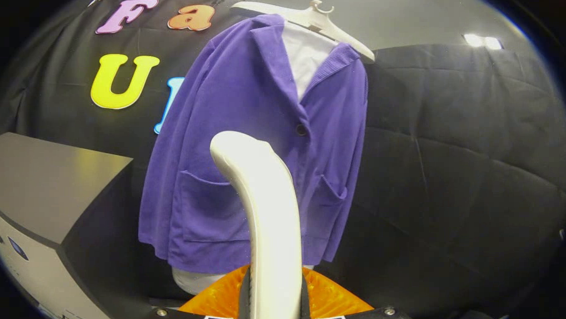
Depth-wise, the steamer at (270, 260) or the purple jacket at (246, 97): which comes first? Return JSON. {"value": "steamer"}
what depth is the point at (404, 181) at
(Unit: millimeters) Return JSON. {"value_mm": 707}
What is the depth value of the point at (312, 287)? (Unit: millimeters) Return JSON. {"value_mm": 95}
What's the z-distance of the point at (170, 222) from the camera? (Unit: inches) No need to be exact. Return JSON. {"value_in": 12}
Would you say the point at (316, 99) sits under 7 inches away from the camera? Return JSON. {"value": false}
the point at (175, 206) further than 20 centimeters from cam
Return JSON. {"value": true}
